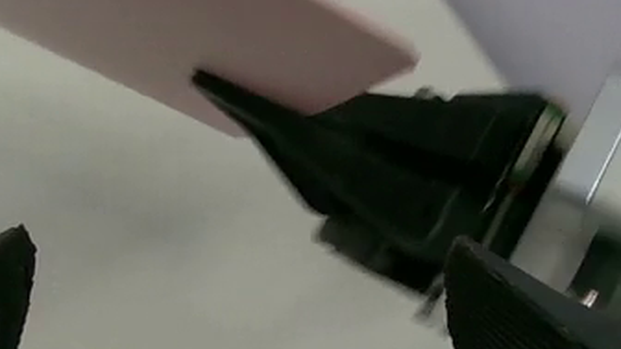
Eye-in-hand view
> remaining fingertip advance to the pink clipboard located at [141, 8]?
4.3 inches.
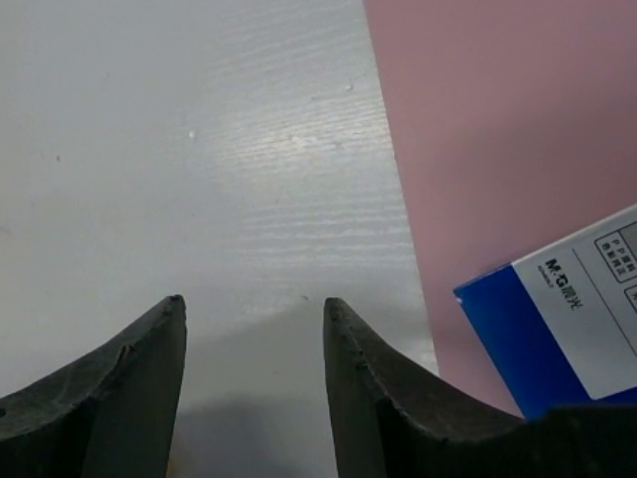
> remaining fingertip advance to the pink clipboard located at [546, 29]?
4.0 inches.
